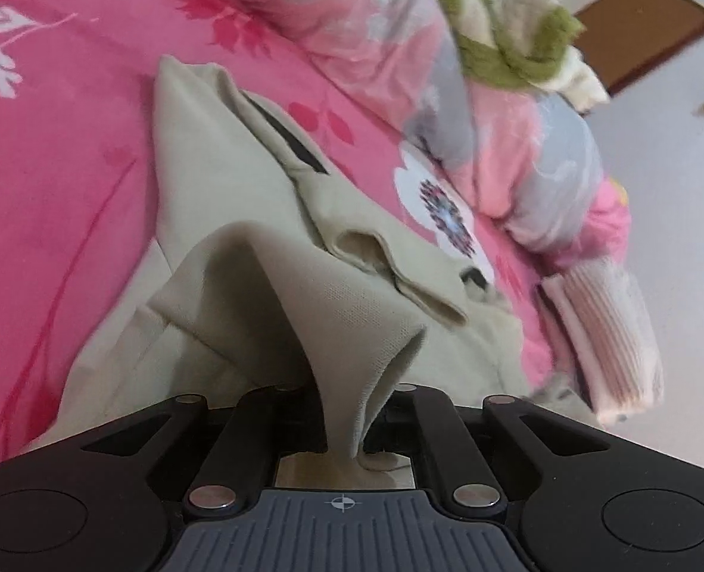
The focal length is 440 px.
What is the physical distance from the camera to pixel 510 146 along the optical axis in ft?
2.111

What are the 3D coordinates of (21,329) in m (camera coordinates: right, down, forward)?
(-0.133, 0.019, 0.144)

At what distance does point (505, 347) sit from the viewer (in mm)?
478

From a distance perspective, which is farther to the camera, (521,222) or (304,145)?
(521,222)

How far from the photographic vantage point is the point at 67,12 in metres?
0.229

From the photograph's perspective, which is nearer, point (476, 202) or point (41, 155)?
point (41, 155)

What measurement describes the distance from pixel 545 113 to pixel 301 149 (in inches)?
19.47

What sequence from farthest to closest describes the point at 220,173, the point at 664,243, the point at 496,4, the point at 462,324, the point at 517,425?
the point at 664,243 → the point at 496,4 → the point at 462,324 → the point at 220,173 → the point at 517,425

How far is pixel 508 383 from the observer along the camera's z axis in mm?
440

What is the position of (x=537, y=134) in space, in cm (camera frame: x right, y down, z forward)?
(29.3, -23.5, 63.2)

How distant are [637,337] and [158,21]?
0.859 m

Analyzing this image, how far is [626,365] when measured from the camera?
0.670 m

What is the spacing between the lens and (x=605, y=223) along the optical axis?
2.888 ft

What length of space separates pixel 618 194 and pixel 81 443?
108.5cm

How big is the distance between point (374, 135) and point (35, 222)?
18.85 inches

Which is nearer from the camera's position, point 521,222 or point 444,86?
point 444,86

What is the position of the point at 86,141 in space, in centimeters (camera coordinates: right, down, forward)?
(-14.9, -7.9, 20.8)

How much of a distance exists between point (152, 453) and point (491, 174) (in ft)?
2.311

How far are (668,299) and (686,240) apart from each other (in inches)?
10.56

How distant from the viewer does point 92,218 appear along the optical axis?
19.3 centimetres

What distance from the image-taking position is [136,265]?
204 millimetres

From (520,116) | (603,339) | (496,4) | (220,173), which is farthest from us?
(603,339)

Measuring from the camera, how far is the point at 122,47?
0.266m
